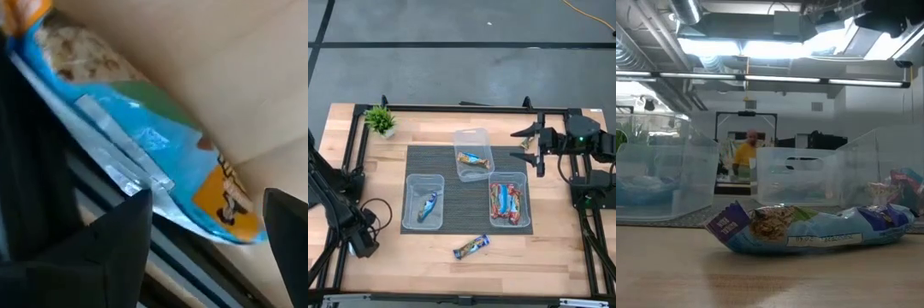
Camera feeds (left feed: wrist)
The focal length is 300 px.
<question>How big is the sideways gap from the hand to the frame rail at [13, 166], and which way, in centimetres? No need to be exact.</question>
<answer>Left: 6 centimetres</answer>
